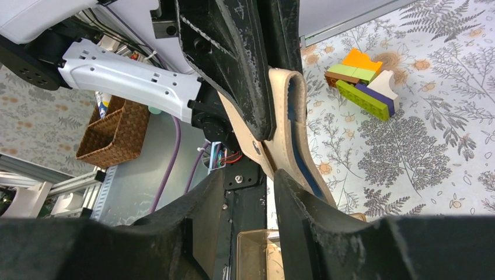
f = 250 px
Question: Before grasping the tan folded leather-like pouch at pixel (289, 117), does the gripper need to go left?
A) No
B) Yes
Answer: A

